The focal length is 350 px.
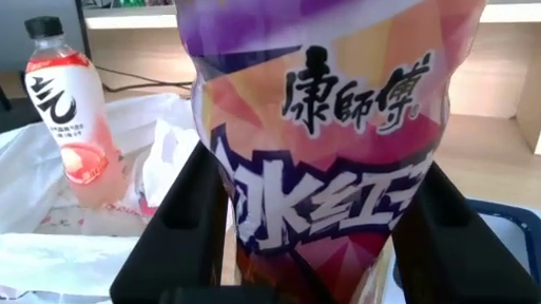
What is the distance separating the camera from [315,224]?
0.08m

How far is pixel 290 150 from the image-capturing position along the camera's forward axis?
6.5 centimetres

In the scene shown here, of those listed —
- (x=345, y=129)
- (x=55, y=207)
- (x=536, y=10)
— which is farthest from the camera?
(x=55, y=207)

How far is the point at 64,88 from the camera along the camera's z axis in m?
0.33

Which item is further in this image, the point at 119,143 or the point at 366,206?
the point at 119,143

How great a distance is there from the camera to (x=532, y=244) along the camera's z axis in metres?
0.22

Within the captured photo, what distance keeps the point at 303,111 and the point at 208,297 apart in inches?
1.45

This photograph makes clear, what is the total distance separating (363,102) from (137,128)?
400 mm

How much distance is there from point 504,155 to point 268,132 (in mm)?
462

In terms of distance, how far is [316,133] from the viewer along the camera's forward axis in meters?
0.06

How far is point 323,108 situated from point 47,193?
457mm

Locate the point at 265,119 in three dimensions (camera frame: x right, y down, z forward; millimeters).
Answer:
(-1, -6, 63)

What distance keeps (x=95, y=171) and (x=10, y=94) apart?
54.5 centimetres

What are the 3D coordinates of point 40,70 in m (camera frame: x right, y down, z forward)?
(-0.217, -0.077, 0.326)

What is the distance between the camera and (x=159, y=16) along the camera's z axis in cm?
53.9

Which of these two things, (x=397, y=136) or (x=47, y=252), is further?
(x=47, y=252)

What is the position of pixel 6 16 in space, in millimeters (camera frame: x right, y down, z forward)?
(-449, -232, 587)

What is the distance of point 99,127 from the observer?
371mm

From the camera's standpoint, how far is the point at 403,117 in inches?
2.46

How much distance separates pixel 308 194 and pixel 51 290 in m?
0.29

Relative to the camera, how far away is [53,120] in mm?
348

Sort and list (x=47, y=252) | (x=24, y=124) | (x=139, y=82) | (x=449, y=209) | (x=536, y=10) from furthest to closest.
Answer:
(x=139, y=82)
(x=24, y=124)
(x=536, y=10)
(x=47, y=252)
(x=449, y=209)

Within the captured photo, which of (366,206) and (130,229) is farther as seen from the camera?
(130,229)
